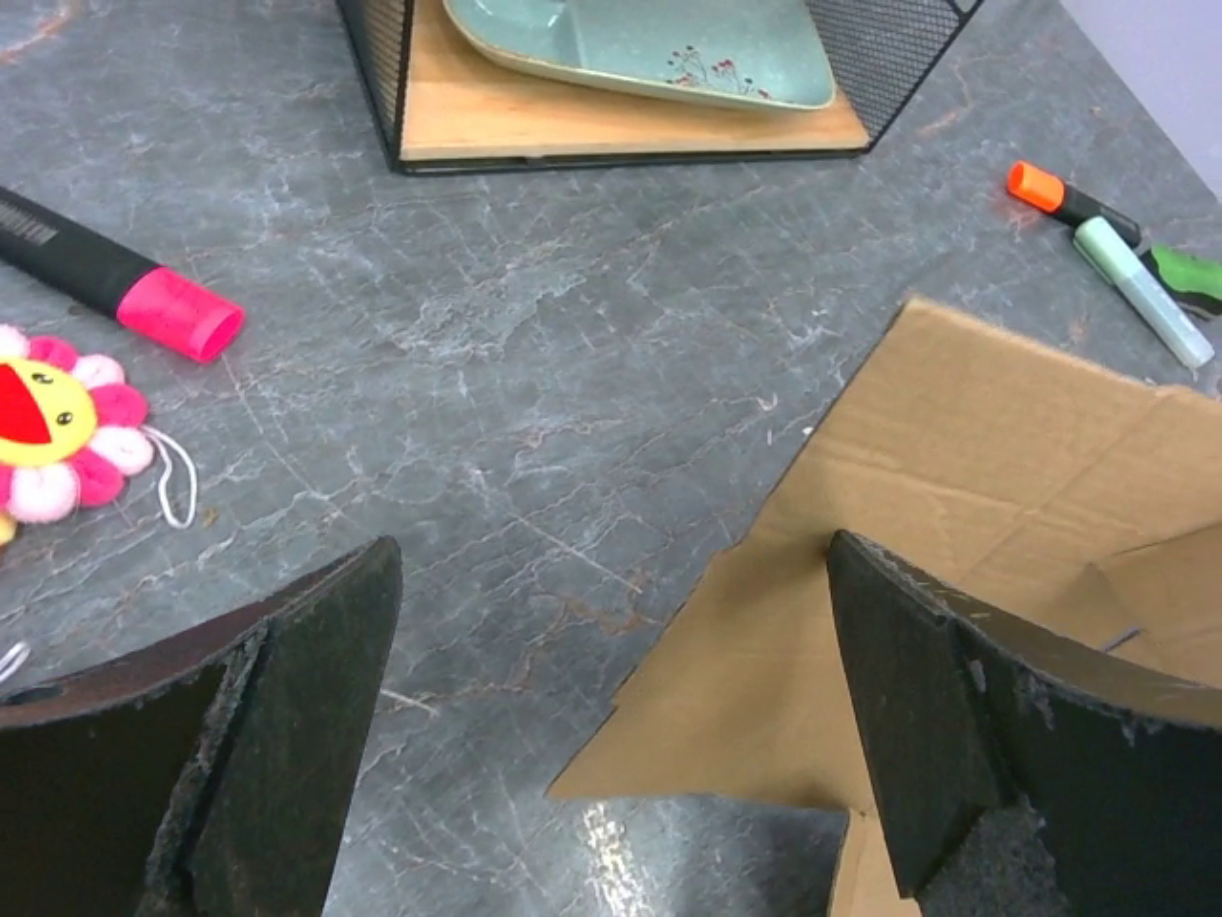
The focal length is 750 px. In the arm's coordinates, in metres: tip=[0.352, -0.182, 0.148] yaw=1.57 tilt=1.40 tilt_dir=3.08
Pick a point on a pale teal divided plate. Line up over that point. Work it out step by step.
Pale teal divided plate: pixel (711, 52)
Where the gripper would land: (503, 695)
Offset right in the picture ≈ 0.086 m
Offset up in the picture ≈ 0.355 m
Picture right, in the arm's axes = (cos(yaw), sin(yaw)) = (cos(1.57), sin(1.57)) = (0.001, 1.000)
Picture up, in the arm's axes = (-sin(yaw), cos(yaw)) = (-1.000, 0.001)
Move = offset right × picture right + offset up × picture up = 0.086 × (0.001, 1.000) + 0.355 × (-1.000, 0.001) = (-0.355, 0.086) m
New position = tip + move = (0.352, -0.182) + (-0.355, 0.086) = (-0.003, -0.096) m
Distance to move = √((-0.355)² + 0.086²) = 0.365 m
Lined up before moving (within 0.02 m)? 0.365 ≥ 0.02, so no
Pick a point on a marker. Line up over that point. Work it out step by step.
Marker: pixel (104, 276)
Where the gripper would land: (503, 695)
Offset right in the picture ≈ -0.158 m
Offset up in the picture ≈ 0.132 m
Picture right, in the arm's axes = (cos(yaw), sin(yaw)) = (cos(1.57), sin(1.57)) = (0.001, 1.000)
Picture up, in the arm's axes = (-sin(yaw), cos(yaw)) = (-1.000, 0.001)
Move = offset right × picture right + offset up × picture up = -0.158 × (0.001, 1.000) + 0.132 × (-1.000, 0.001) = (-0.132, -0.158) m
New position = tip + move = (0.352, -0.182) + (-0.132, -0.158) = (0.220, -0.340) m
Distance to move = √((-0.132)² + (-0.158)²) = 0.206 m
Lined up before moving (within 0.02 m)? 0.206 ≥ 0.02, so no
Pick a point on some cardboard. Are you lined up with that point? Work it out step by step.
Cardboard: pixel (1051, 482)
Where the gripper would land: (503, 695)
Offset right in the picture ≈ 0.082 m
Offset up in the picture ≈ 0.013 m
Picture right, in the arm's axes = (cos(yaw), sin(yaw)) = (cos(1.57), sin(1.57)) = (0.001, 1.000)
Picture up, in the arm's axes = (-sin(yaw), cos(yaw)) = (-1.000, 0.001)
Move = offset right × picture right + offset up × picture up = 0.082 × (0.001, 1.000) + 0.013 × (-1.000, 0.001) = (-0.013, 0.082) m
New position = tip + move = (0.352, -0.182) + (-0.013, 0.082) = (0.339, -0.100) m
Distance to move = √((-0.013)² + 0.082²) = 0.083 m
Lined up (within 0.02 m)? 0.083 ≥ 0.02, so no
